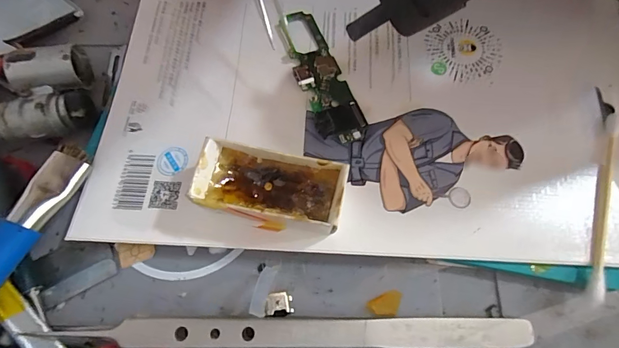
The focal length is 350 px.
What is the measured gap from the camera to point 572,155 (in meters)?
0.128

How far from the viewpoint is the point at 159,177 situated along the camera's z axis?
0.423 ft

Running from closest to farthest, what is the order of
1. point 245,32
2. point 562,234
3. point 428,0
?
1. point 428,0
2. point 562,234
3. point 245,32

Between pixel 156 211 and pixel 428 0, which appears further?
pixel 156 211

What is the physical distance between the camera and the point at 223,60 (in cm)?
14.7

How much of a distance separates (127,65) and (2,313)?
97 millimetres

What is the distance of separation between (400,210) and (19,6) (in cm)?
19.6

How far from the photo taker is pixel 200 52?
0.490 feet

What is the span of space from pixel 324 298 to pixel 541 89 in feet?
0.386

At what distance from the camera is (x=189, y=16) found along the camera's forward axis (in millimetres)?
154

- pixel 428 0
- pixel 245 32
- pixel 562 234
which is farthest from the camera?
pixel 245 32

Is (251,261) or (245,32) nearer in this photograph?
(251,261)

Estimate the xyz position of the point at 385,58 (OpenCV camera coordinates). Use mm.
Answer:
(32, -49, 143)

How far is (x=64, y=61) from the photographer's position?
0.449ft

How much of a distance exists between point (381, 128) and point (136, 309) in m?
0.109

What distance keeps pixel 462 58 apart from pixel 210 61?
10.6 centimetres

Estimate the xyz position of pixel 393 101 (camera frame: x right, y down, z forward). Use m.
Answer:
(0.034, -0.029, 0.137)

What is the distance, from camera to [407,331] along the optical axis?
114 mm

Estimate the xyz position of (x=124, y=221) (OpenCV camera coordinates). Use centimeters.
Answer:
(-6.5, 1.6, 12.3)

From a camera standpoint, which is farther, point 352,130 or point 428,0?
point 352,130

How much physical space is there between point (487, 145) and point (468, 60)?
1.46 inches

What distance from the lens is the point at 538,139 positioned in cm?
13.0

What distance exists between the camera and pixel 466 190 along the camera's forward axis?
124 millimetres
